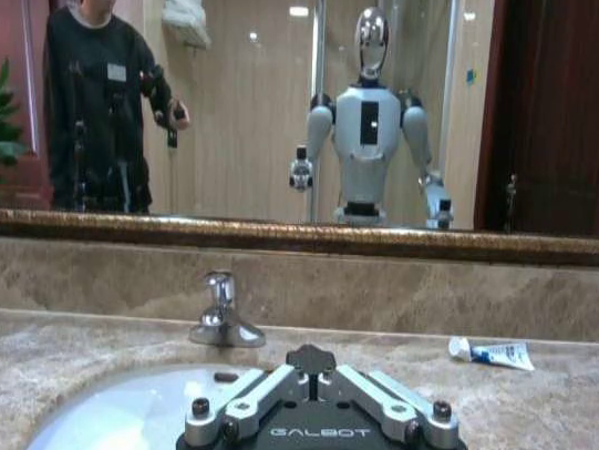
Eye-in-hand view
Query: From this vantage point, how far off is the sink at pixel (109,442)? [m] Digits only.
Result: 0.51
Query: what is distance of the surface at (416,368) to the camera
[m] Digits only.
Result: 0.68
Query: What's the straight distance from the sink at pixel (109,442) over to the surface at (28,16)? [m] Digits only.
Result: 2.11
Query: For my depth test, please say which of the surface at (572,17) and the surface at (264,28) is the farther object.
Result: surface at (264,28)
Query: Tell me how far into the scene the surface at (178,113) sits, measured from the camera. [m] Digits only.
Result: 1.59
